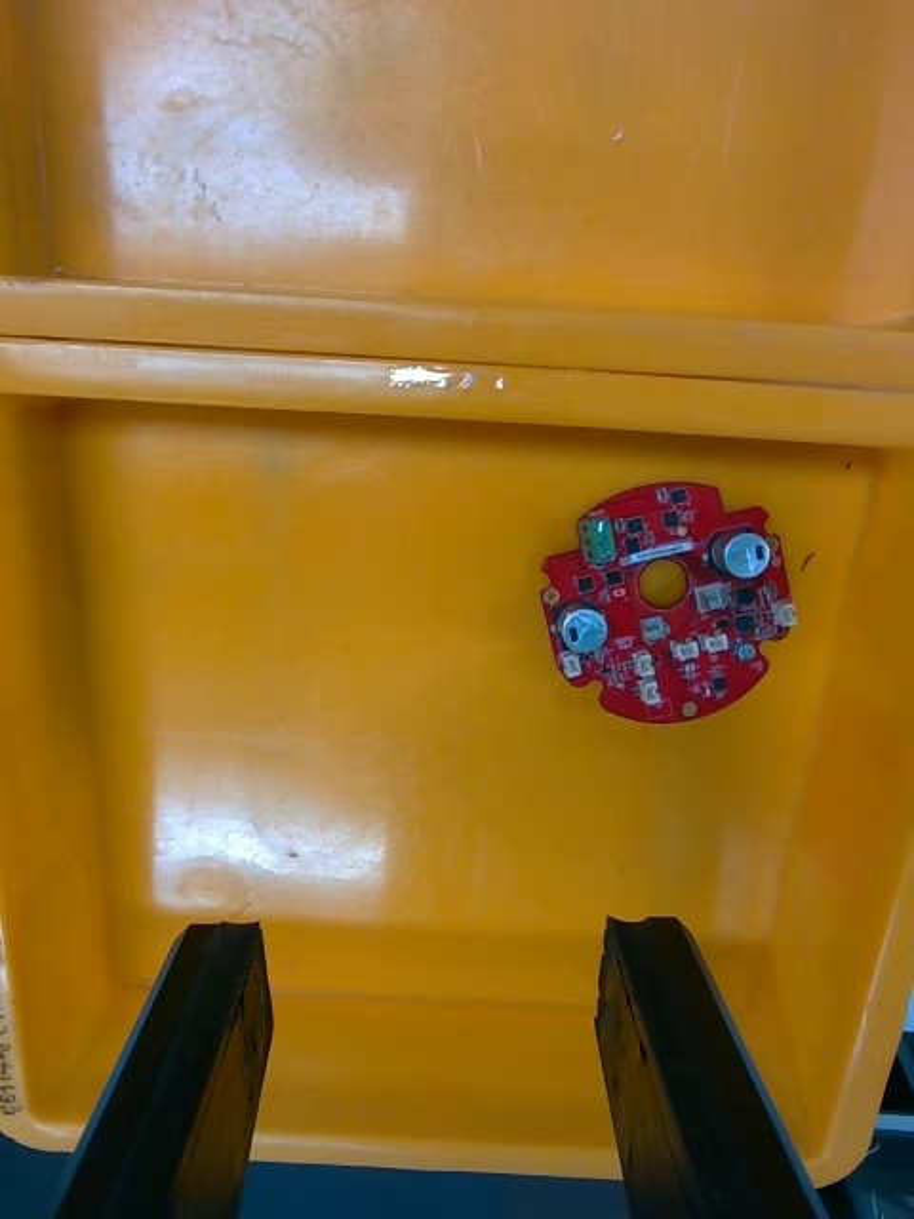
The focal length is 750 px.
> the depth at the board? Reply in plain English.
The distance from the camera to the board comes out to 28.4 centimeters.
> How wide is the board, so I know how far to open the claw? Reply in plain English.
Side to side, the width of the board is about 9.1 centimeters.
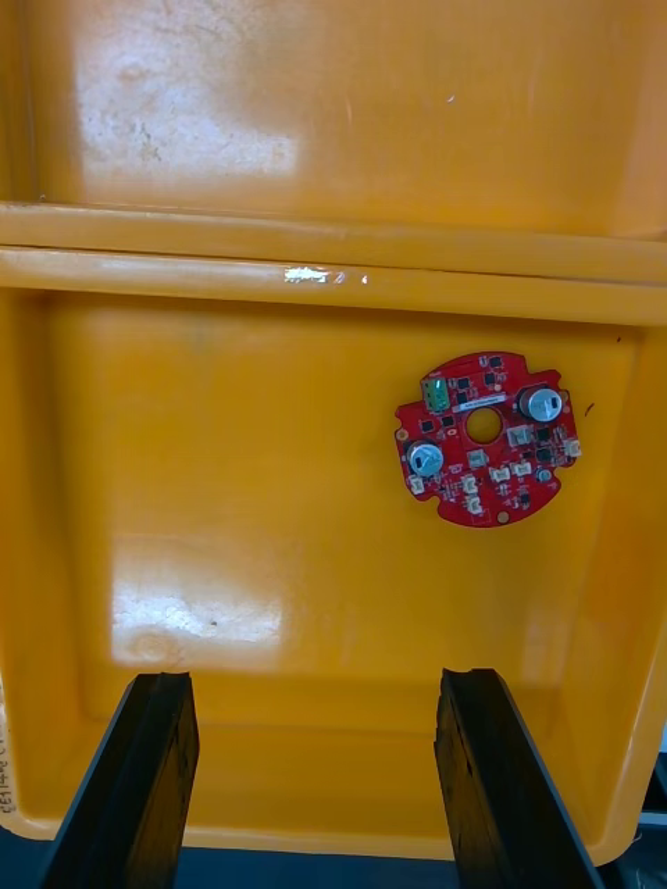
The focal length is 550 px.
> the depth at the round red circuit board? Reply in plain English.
The distance from the camera to the round red circuit board comes out to 28.3 centimeters.
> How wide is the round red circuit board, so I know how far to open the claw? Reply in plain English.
Side to side, the width of the round red circuit board is about 9.0 centimeters.
